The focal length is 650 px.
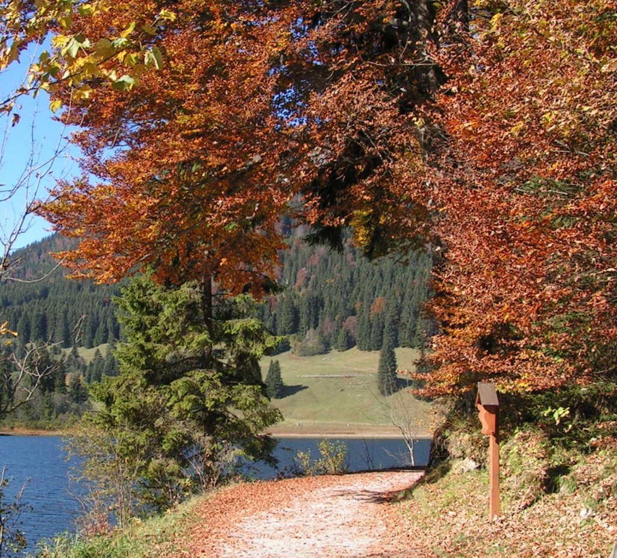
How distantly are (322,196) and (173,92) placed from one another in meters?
4.33

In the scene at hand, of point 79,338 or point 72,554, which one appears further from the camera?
point 72,554

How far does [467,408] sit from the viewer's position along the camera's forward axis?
10.9 meters

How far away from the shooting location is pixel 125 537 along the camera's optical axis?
31.8 ft

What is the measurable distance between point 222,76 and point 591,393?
7.53 m

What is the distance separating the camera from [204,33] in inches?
436

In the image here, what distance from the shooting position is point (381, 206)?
13711 mm

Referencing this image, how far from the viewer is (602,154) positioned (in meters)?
5.17

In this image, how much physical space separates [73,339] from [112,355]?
15253mm

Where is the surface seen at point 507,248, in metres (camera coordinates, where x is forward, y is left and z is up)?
(5.88, -1.81, 0.27)

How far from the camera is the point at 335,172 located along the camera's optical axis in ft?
44.6

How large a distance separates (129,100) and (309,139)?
3.04 metres

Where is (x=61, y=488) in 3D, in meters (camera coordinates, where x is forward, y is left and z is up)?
(28.72, 10.97, -9.30)

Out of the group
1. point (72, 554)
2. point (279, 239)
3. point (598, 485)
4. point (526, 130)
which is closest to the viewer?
point (526, 130)

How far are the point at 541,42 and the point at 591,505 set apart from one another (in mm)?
4723

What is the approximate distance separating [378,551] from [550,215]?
4585 mm

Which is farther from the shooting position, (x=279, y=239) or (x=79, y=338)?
(x=279, y=239)

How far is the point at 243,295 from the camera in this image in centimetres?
1938

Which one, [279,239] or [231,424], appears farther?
[231,424]

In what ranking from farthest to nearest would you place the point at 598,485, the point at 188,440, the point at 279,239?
the point at 188,440 > the point at 279,239 > the point at 598,485

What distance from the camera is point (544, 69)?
5.80m

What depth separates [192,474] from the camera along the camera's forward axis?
1759 centimetres

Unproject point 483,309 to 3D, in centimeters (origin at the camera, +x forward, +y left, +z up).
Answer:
(705, -191, -33)
